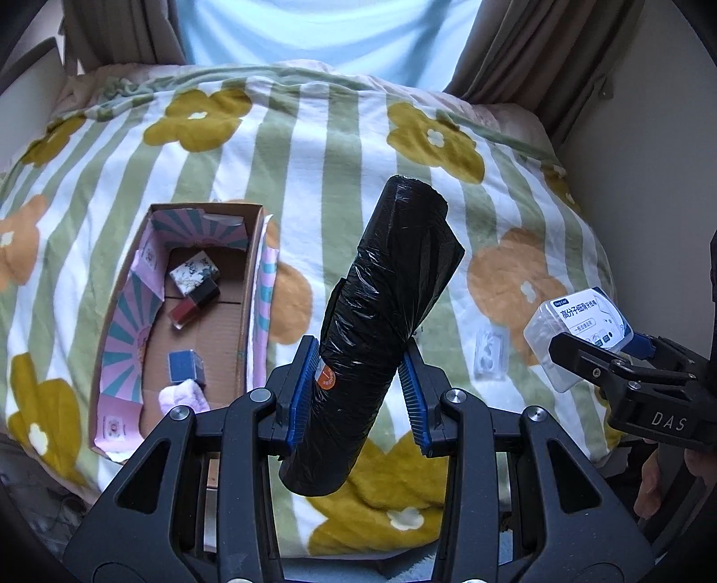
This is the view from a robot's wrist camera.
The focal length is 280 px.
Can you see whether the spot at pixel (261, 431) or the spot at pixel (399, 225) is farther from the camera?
the spot at pixel (399, 225)
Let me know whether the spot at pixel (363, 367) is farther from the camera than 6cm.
yes
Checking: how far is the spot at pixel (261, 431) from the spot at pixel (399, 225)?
8.4cm
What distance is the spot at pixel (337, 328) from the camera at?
9.9cm
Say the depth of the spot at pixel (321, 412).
9.7cm
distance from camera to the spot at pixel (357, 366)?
9.6cm
